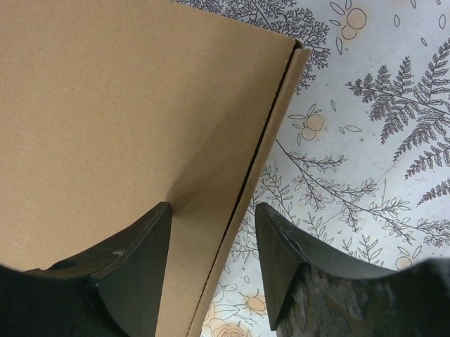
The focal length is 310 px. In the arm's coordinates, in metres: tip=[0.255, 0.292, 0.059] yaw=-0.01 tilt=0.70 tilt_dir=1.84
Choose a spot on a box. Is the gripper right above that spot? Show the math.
Box: at (100, 104)
Going straight down, the gripper lands at: (212, 209)
Error right in the picture ≈ -0.055 m
Error up in the picture ≈ 0.051 m
Picture right, in the arm's axes = (cos(yaw), sin(yaw)) = (cos(-0.01), sin(-0.01)) = (1.000, -0.010)
Picture up, in the arm's axes = (-sin(yaw), cos(yaw)) = (0.010, 1.000)
Move = error right × picture right + error up × picture up = -0.055 × (1.000, -0.010) + 0.051 × (0.010, 1.000) = (-0.054, 0.052) m
Target = tip + move = (0.255, 0.292) + (-0.054, 0.052) = (0.201, 0.344) m
Length of the move = √((-0.054)² + 0.052²) = 0.075 m
Lined up (within 0.02 m)? 0.075 ≥ 0.02, so no
